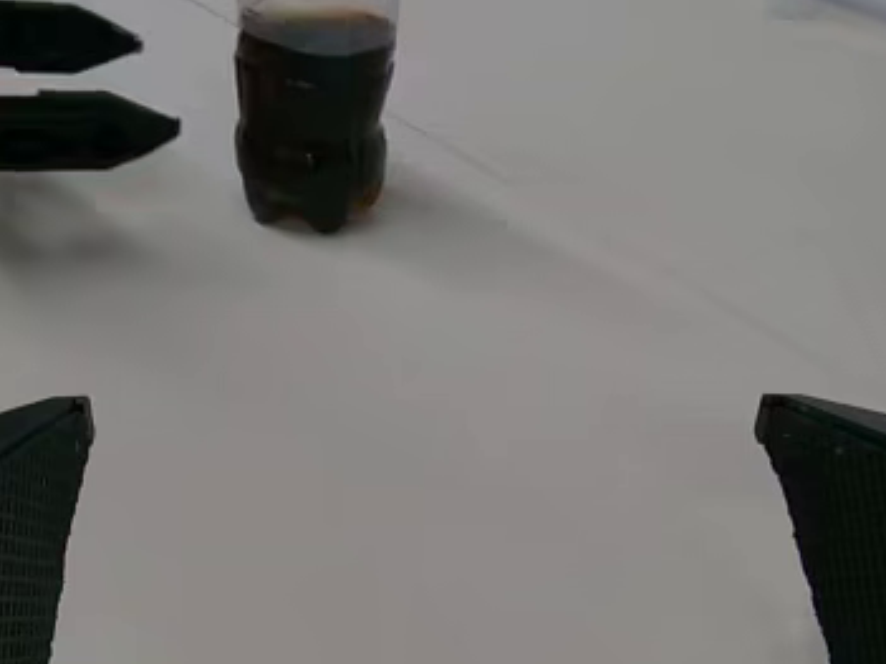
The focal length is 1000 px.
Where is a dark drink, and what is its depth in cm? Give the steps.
Pixel: (314, 69)
Opposite edges: (315, 13), (315, 228)
Size in the image = 228 - 13 = 215 px
True size ≈ 8.0 cm
Distance = focal length × true size / size in the image = 1000 × 8.0 / 215 = 37.2 cm
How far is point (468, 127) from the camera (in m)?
0.473
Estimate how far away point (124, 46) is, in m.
0.396
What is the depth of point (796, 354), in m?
0.344
